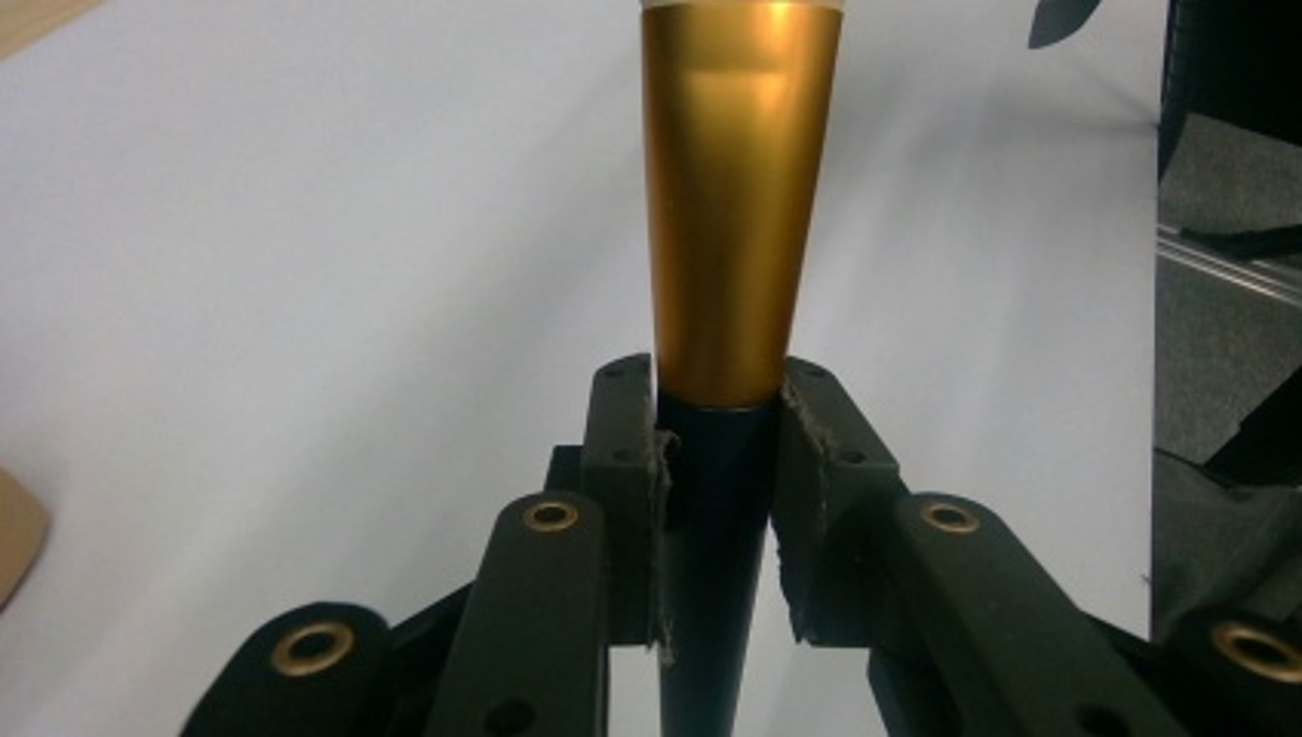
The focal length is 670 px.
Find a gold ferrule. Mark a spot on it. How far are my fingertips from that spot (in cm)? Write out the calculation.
Where the fingertips would meet: at (708, 413), depth ≈ 11.4 cm
Gold ferrule: at (738, 56), depth ≈ 7.2 cm
Forward = object depth - fingertip depth = 7.2 - 11.4 = -4.2 cm
Right of the fingertips ≈ 0.0 cm
Down from the fingertips ≈ -4.1 cm
Distance = √(forward² + right² + down²) = √((-4.2)² + 0.0² + (-4.1)²) = 5.9 cm
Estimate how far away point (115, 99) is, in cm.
28.9
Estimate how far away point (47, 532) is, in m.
0.193
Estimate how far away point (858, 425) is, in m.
0.084
